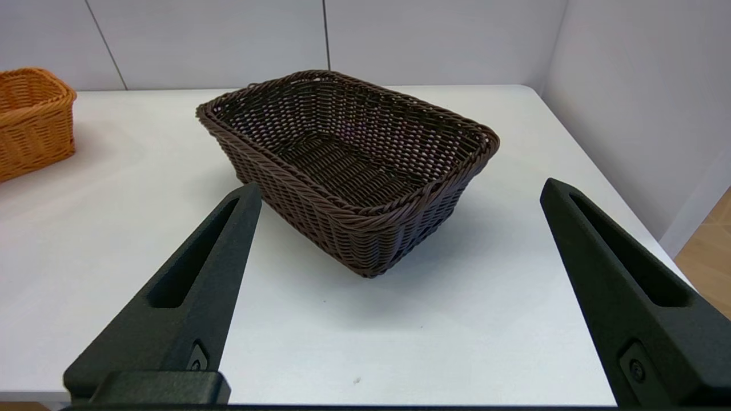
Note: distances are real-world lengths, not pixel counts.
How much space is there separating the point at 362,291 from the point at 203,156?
1.197ft

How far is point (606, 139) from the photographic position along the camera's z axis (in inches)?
21.61

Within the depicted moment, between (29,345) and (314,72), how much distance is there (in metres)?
0.501

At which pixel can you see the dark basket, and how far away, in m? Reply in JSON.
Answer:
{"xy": [348, 166], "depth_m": 0.539}

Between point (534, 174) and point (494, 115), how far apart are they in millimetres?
190

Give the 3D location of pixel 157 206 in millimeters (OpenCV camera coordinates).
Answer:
(-241, -16, 503)

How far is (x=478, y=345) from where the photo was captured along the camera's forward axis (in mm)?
337

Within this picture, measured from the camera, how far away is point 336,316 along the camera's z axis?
36.6 centimetres

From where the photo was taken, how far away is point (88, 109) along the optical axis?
0.752m

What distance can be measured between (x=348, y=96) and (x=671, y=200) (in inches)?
17.45

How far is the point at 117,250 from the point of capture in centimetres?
44.0

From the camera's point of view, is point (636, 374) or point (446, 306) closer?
point (636, 374)

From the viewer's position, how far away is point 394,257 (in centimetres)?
40.3

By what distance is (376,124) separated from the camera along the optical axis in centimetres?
52.0

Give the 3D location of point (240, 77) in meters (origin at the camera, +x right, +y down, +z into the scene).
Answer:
(-0.195, -0.298, 0.768)

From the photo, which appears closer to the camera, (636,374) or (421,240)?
(636,374)

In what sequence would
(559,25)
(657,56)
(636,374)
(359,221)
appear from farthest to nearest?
1. (559,25)
2. (657,56)
3. (359,221)
4. (636,374)

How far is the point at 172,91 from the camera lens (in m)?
0.793
